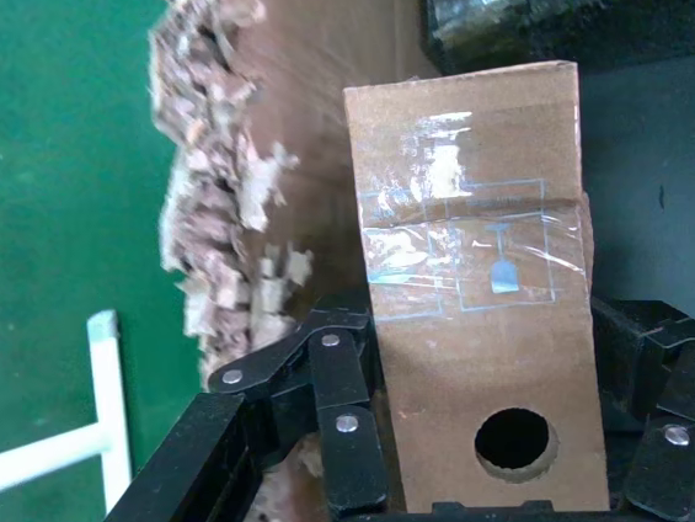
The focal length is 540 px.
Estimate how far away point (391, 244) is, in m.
0.13
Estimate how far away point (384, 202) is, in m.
0.13
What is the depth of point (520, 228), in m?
0.13
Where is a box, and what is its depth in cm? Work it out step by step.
Location: (466, 150)
Opposite edges: (373, 303), (588, 285)
Apparent span = √((588 − 373)² + (303 − 285)²) = 216 px
Actual span ≈ 5.3 cm
Depth = focal length × actual span / apparent span = 540 × 5.3 / 216 = 13.2 cm
